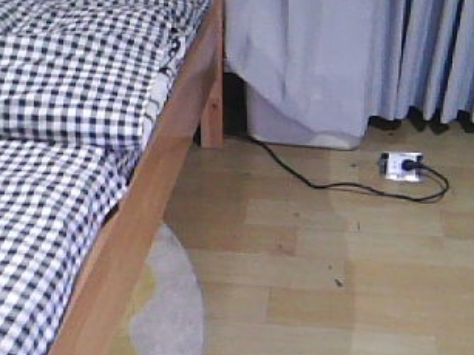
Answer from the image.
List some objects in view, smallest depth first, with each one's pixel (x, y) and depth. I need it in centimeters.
1. black power cable: [352, 187], 207.3 cm
2. white power strip: [391, 164], 215.0 cm

